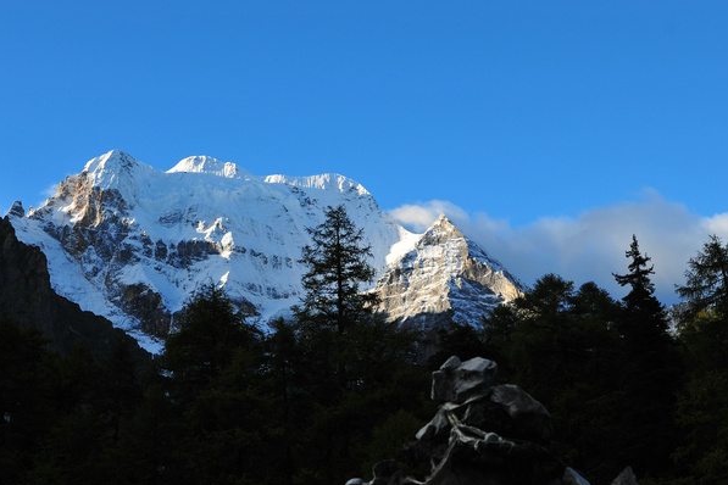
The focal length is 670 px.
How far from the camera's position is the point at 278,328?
27.8m

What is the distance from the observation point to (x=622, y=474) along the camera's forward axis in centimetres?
847

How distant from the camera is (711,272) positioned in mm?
31540

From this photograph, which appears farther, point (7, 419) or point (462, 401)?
point (7, 419)

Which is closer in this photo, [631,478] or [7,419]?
[631,478]

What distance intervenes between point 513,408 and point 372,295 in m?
24.4

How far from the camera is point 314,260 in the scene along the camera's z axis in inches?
1236

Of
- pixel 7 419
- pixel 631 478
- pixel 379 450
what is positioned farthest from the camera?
pixel 7 419

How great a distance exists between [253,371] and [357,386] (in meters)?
4.26

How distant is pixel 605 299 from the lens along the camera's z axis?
29.1 meters

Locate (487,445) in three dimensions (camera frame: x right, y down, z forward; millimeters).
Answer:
(1526, 2516, 8126)

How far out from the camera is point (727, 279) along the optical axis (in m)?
30.5

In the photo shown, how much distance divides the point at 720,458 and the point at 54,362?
91.2 ft

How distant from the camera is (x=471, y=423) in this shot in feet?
28.3

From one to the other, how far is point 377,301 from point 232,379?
1258 cm

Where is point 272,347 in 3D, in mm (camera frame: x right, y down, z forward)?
(-3614, 4249, 27238)

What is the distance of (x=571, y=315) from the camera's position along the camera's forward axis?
24.8 m

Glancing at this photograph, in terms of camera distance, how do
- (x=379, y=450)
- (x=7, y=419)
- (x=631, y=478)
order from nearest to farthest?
(x=631, y=478) → (x=379, y=450) → (x=7, y=419)

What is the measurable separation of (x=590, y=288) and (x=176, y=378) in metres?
18.2

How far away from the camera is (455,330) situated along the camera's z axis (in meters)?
28.0

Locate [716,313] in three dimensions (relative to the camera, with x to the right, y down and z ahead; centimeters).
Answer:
(1784, 363, 3227)

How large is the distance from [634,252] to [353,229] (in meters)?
13.6
